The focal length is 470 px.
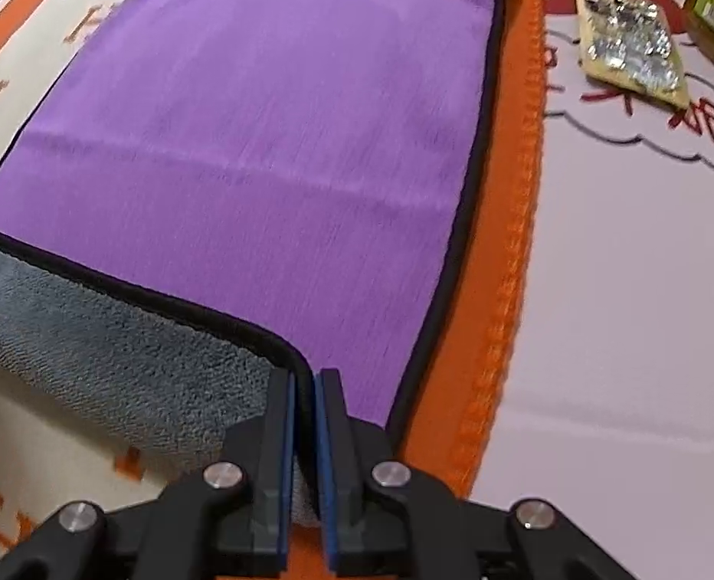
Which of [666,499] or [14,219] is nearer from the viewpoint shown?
[666,499]

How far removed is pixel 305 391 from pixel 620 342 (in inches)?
5.50

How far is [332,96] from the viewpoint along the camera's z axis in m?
0.225

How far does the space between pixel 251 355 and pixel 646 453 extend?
0.163 meters

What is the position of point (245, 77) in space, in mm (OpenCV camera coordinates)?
(-60, -118, 236)

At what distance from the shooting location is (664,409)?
0.165 meters

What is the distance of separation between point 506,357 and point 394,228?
0.231ft

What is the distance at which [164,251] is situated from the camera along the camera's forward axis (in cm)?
20.3

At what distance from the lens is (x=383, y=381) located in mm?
176

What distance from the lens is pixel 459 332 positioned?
0.183 metres

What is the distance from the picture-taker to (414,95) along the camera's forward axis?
22.1 cm

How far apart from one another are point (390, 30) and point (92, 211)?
0.638 ft

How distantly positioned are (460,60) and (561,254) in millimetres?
117

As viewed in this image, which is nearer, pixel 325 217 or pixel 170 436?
pixel 170 436

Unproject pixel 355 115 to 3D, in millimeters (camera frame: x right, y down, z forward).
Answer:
(1, -85, 219)

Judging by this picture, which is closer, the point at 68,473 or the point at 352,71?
the point at 68,473

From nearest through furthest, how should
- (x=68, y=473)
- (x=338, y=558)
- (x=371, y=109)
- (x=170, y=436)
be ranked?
(x=338, y=558)
(x=170, y=436)
(x=68, y=473)
(x=371, y=109)

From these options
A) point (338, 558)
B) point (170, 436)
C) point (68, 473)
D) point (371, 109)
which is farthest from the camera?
point (371, 109)

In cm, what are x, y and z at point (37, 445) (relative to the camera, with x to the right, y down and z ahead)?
(-14.9, 7.8, 17.8)

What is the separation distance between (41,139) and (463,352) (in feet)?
0.911

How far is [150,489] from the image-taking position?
17.0 cm

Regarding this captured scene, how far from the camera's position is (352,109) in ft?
0.725

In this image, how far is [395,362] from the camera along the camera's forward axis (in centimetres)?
17.8
